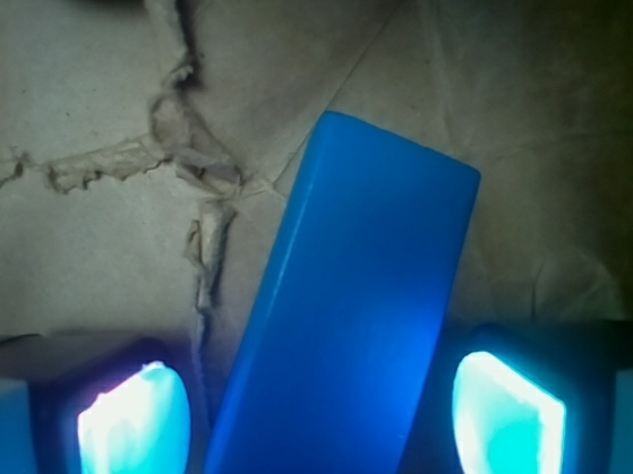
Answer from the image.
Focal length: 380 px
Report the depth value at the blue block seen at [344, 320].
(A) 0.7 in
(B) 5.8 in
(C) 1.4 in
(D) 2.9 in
(D) 2.9 in

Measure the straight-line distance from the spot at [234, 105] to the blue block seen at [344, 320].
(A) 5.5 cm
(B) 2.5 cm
(A) 5.5 cm

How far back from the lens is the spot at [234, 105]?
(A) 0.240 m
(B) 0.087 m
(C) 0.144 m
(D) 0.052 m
(B) 0.087 m

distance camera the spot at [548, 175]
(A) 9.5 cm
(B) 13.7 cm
(A) 9.5 cm

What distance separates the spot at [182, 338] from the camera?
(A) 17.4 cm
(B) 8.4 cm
(B) 8.4 cm

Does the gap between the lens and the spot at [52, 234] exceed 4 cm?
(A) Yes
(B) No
(A) Yes

